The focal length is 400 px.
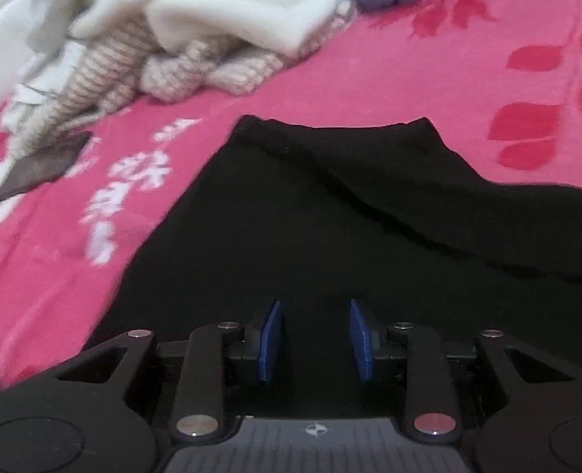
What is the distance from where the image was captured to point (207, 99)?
1.235 ft

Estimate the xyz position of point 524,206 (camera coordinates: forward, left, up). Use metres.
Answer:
(0.175, -0.113, 0.013)

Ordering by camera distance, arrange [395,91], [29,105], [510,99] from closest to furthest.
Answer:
[510,99] < [395,91] < [29,105]

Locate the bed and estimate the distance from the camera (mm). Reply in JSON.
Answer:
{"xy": [510, 16], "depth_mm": 311}

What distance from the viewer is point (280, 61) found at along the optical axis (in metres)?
0.363

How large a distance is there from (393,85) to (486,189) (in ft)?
0.475

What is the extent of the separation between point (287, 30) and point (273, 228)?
0.758 feet

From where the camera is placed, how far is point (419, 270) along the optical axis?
0.179 metres

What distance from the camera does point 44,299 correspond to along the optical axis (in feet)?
0.840

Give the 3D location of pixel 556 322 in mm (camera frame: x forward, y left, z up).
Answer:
(141, -109, -38)

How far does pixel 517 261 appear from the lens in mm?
163

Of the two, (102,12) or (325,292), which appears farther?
(102,12)

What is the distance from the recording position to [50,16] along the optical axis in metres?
0.393

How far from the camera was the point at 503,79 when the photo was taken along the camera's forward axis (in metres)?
0.259

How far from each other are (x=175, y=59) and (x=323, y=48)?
0.152m

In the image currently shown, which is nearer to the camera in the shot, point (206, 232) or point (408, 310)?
point (408, 310)

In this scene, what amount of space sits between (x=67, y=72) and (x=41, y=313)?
12.19 inches

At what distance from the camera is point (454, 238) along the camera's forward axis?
18.1 cm
